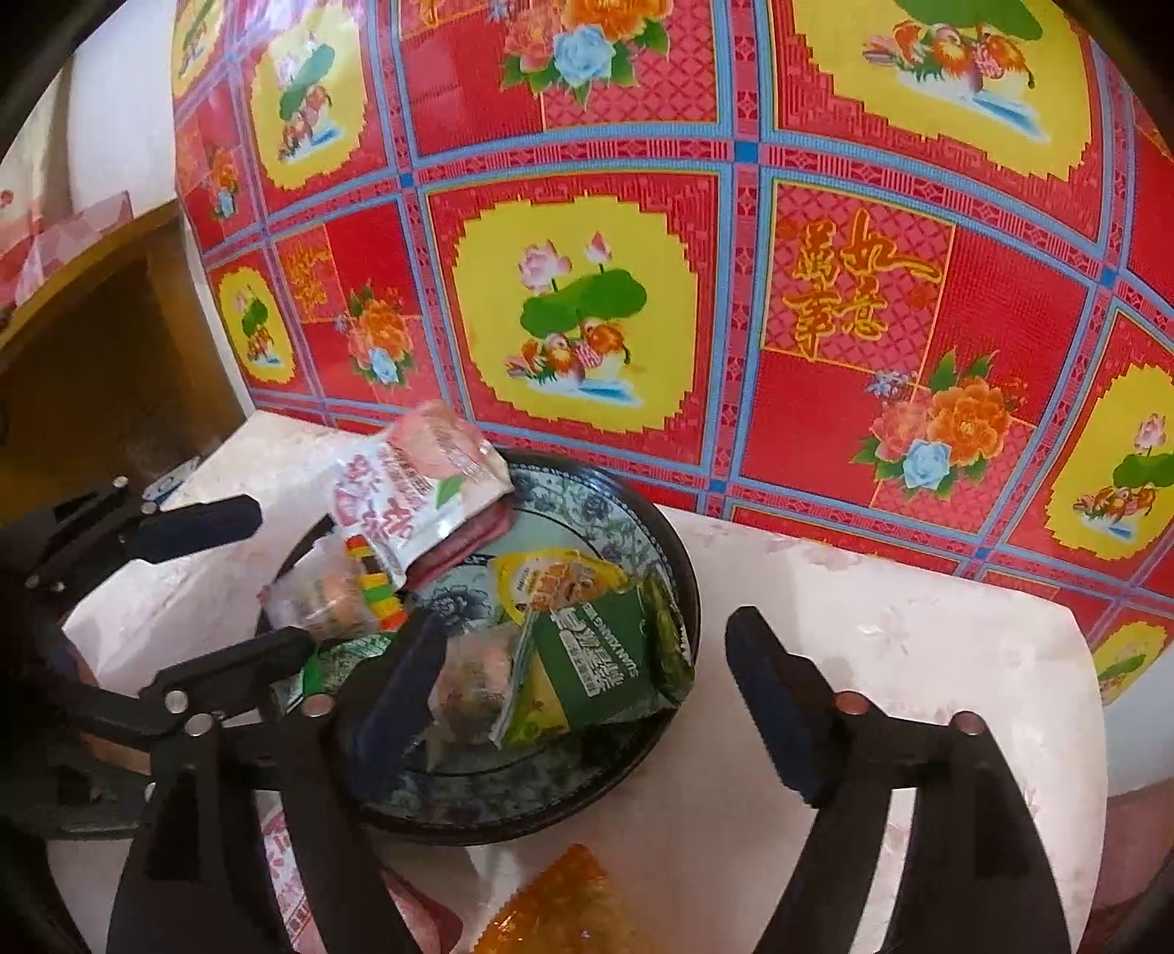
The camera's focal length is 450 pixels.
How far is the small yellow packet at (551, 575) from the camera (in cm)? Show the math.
Physical span ~ 3.8 cm
Edge pixels: (497, 594), (598, 559)
Span in the image = sqrt((598 - 497)**2 + (594 - 559)**2) = 107 px
Depth = focal length * physical span / span in the image = 450 * 3.8 / 107 = 16.0 cm
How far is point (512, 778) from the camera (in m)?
0.116
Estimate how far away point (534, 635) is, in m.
0.113
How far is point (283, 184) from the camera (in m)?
0.178
